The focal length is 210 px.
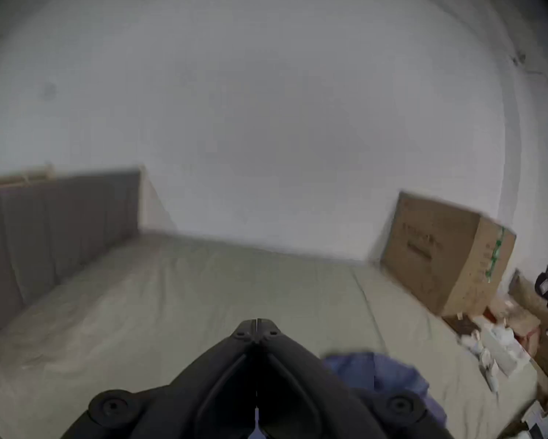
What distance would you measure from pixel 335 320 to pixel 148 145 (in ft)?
4.010

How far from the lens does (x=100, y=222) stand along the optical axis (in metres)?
0.666

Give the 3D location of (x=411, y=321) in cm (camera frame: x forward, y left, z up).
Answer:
(63.3, -54.1, -37.8)

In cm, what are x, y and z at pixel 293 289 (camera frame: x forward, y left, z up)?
(75.0, -7.7, -25.9)

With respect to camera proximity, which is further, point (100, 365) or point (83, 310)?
point (83, 310)

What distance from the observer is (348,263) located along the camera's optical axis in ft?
3.698

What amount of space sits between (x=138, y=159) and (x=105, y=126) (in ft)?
1.167

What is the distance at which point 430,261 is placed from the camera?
2.726ft

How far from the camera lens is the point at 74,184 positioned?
1.595 ft

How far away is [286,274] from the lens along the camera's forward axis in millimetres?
863

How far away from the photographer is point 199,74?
3.032 ft

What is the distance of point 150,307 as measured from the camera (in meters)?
0.473

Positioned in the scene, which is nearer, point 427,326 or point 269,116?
point 427,326

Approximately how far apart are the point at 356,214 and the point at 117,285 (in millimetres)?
1204

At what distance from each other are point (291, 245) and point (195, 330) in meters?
0.800

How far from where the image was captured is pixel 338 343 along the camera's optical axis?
1.615ft

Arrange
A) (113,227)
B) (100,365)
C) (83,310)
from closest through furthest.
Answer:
(100,365)
(83,310)
(113,227)

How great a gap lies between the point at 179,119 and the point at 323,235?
103.3 centimetres

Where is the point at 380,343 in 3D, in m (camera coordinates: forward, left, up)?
(0.505, -0.332, -0.364)

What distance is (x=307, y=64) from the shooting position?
95.9cm

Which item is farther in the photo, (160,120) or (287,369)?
(160,120)

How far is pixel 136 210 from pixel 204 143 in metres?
0.523

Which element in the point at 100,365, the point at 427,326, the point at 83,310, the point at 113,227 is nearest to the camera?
the point at 100,365
